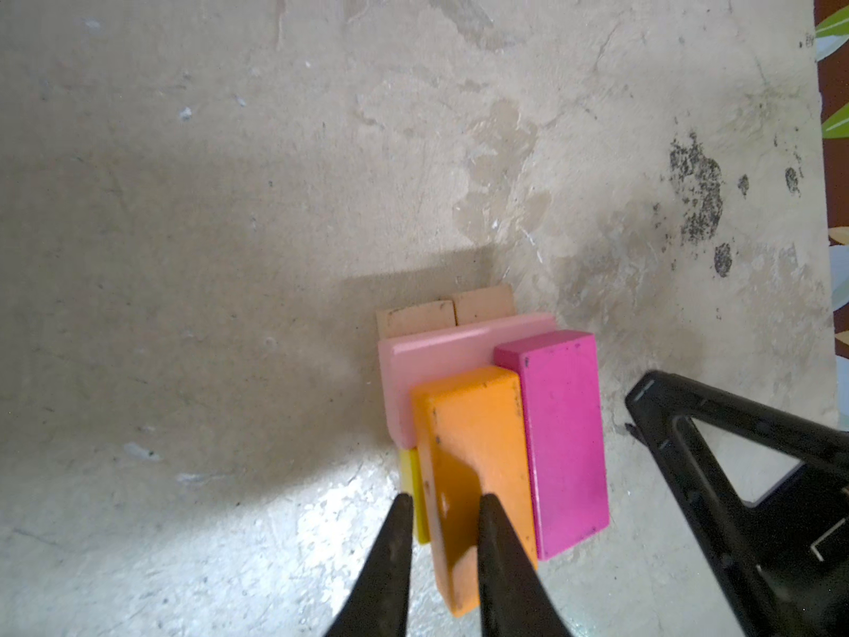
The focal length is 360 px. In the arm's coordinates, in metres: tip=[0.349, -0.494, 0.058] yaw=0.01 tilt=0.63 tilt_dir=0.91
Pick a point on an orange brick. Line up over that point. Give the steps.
Orange brick: at (470, 431)
Spot straight below the gripper: (441, 521)
Gap right in the picture ≈ 0.007 m
Gap up in the picture ≈ 0.022 m
Picture right, in the arm's axes = (cos(yaw), sin(yaw)) = (cos(0.01), sin(0.01)) = (1.000, 0.010)
Picture up, in the arm's axes = (-sin(yaw), cos(yaw)) = (-0.010, 1.000)
Move = gap right × picture right + gap up × picture up = 0.007 × (1.000, 0.010) + 0.022 × (-0.010, 1.000) = (0.007, 0.022) m
New position = tip + move = (0.349, -0.494) + (0.007, 0.022) = (0.356, -0.472) m
Length of the move = √(0.007² + 0.022²) = 0.023 m
Lined up already (within 0.02 m)? 0.023 ≥ 0.02, so no
